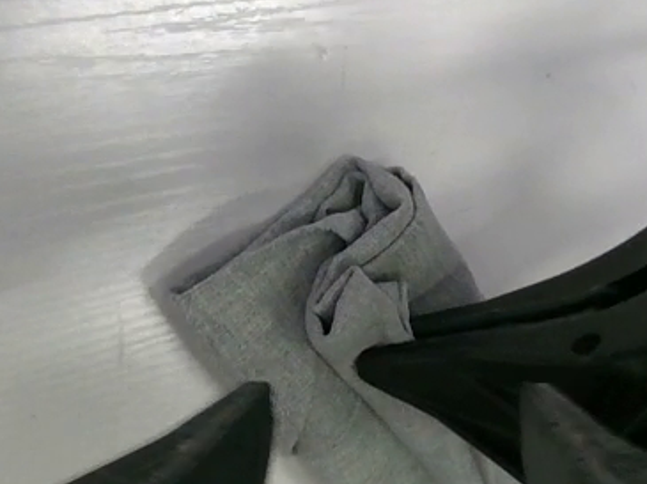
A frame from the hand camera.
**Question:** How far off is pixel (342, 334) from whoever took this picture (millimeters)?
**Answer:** approx. 219mm

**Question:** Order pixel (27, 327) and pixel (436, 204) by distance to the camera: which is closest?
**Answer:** pixel (27, 327)

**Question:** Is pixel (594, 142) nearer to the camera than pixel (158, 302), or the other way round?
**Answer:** pixel (158, 302)

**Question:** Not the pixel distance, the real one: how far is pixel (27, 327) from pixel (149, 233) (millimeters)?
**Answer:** approx. 39mm

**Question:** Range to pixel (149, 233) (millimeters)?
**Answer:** approx. 201mm

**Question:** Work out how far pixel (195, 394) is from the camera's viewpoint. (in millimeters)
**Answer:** approx. 216mm

